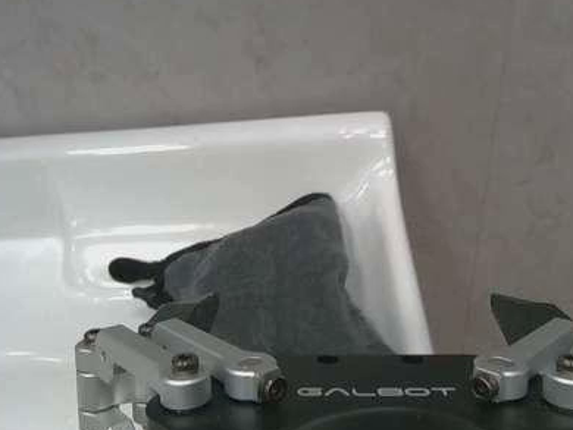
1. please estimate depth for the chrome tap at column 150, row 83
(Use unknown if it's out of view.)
unknown
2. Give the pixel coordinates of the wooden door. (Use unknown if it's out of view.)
unknown
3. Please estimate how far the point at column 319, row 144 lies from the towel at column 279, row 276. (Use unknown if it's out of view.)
~10 cm
